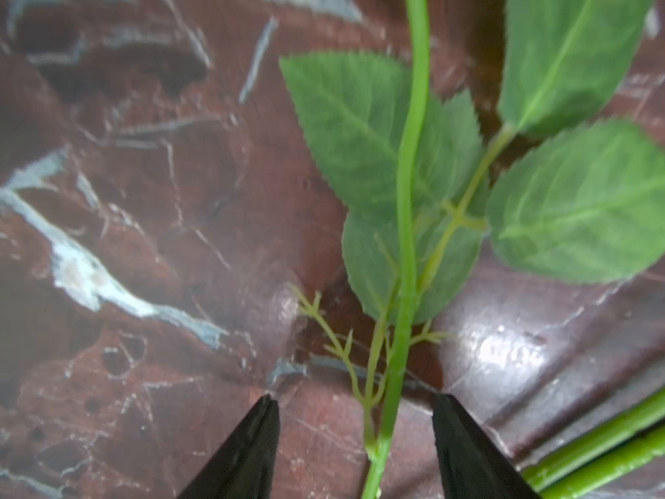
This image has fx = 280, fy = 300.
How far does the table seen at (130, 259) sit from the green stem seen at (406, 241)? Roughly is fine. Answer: About 9 cm.
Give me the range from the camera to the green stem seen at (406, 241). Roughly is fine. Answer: About 8 cm.
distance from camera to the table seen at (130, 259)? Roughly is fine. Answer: About 10 cm.
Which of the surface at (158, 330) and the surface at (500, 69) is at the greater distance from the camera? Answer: The surface at (158, 330).
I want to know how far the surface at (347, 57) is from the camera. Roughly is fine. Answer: About 7 cm.
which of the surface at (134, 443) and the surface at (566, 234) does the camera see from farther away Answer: The surface at (134, 443).
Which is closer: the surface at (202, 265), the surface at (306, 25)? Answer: The surface at (306, 25).
